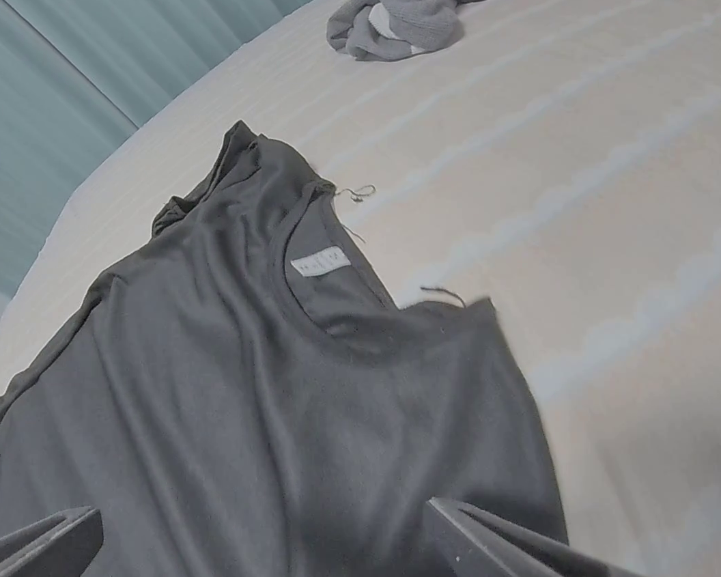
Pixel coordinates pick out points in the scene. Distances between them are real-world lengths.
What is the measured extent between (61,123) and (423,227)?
5.892 feet

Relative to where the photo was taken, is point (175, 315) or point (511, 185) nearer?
point (511, 185)

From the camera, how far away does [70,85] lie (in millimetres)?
1074

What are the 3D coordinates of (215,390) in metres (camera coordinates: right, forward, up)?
(-0.084, 0.191, -0.061)

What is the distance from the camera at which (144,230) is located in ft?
1.332

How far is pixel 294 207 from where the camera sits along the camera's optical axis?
0.271m

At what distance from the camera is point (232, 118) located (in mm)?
520

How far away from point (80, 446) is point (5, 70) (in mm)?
1791

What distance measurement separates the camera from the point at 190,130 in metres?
0.617

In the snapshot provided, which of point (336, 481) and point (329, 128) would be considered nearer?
point (336, 481)

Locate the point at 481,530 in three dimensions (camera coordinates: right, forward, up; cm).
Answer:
(3.2, 7.3, -5.4)

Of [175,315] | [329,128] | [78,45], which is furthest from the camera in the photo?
[78,45]

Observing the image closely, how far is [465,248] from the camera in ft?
0.631

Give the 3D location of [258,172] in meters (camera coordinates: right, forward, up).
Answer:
(-0.096, 0.338, 0.118)

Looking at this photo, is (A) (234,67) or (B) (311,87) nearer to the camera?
(B) (311,87)

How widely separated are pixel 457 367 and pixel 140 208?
523 millimetres

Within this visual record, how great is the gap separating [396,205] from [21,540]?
24.0 centimetres

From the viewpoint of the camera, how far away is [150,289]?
29.9cm

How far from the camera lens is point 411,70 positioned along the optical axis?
34.5 cm

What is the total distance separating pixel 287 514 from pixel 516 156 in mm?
235

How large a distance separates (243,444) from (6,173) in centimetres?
206.7

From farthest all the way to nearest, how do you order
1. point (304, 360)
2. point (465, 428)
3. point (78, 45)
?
point (78, 45), point (304, 360), point (465, 428)

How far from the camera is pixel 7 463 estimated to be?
0.232 m
